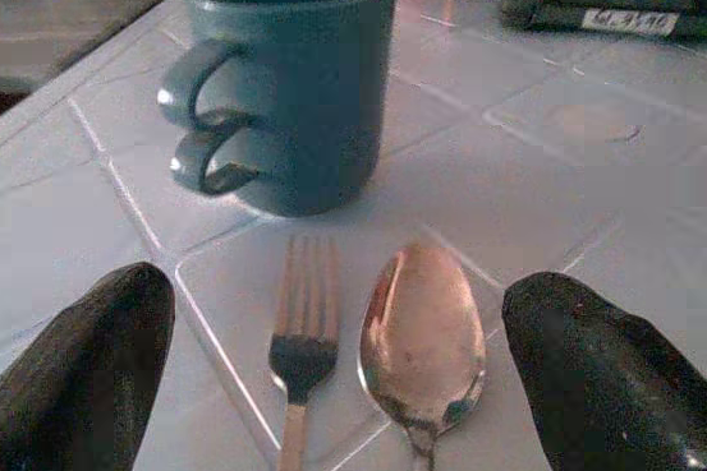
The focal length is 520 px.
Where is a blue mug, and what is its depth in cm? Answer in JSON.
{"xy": [276, 92], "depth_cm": 16.8}
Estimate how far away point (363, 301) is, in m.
0.184
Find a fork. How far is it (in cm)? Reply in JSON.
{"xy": [304, 337], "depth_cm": 16.9}
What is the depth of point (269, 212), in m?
0.209
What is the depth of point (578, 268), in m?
0.198
